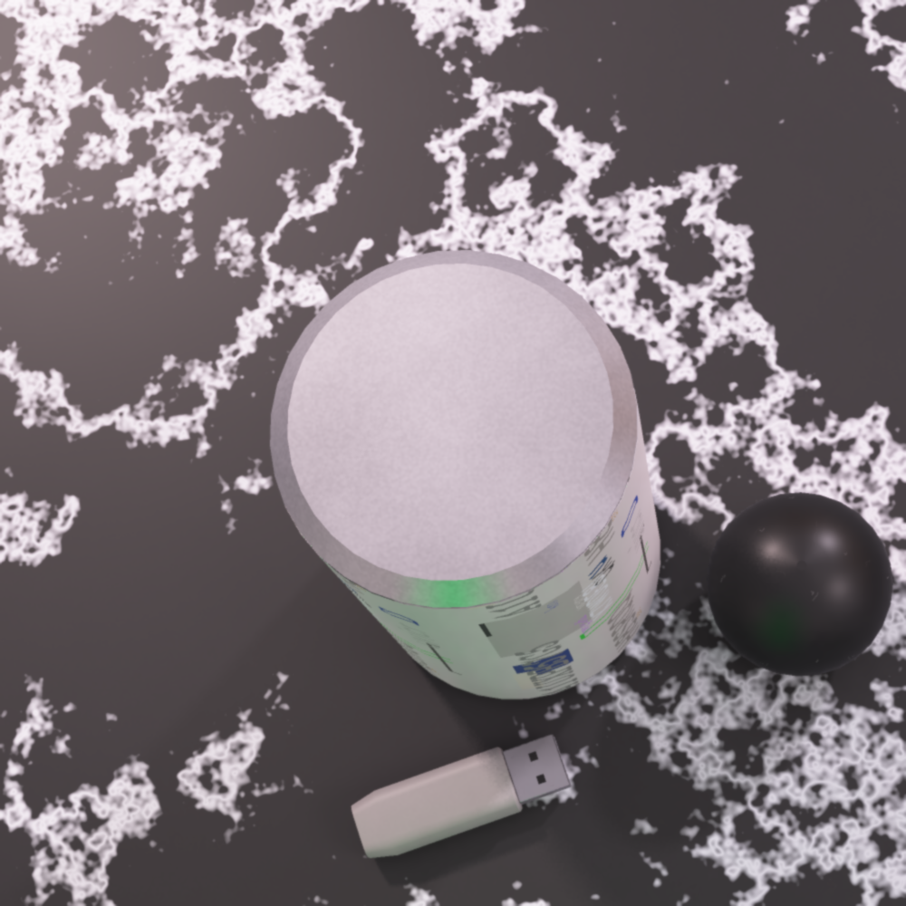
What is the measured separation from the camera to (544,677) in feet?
1.508

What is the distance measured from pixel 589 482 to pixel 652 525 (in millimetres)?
75

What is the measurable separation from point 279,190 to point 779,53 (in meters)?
0.126

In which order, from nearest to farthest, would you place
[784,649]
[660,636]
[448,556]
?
[448,556], [784,649], [660,636]

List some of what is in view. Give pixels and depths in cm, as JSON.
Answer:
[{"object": "can", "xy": [473, 469], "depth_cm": 37.7}, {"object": "USB stick", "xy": [458, 796], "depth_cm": 47.5}]

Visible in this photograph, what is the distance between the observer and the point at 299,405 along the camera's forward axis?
0.384m

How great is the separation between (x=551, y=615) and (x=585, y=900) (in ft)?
0.330

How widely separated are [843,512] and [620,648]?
5.9cm

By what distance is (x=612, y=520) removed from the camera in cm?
37.9

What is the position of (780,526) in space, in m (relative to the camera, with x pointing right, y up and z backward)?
(0.069, -0.016, -0.453)

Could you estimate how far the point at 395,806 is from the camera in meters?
0.476

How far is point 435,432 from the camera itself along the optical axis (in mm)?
379

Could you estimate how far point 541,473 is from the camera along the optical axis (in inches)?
14.77

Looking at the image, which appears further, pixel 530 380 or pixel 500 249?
pixel 500 249

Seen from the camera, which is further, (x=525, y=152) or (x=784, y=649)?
(x=525, y=152)

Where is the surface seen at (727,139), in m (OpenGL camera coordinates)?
(0.066, 0.075, -0.516)

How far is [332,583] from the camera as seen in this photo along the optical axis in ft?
1.644

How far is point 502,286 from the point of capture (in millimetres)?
385
